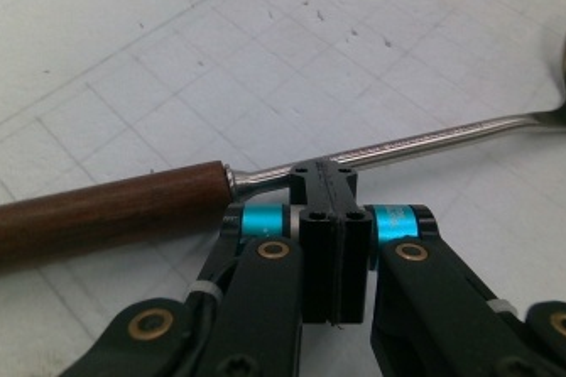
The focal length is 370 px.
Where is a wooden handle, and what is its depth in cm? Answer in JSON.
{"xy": [171, 203], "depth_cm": 10.3}
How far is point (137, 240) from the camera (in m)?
0.104
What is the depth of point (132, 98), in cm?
12.7
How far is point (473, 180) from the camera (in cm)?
12.2
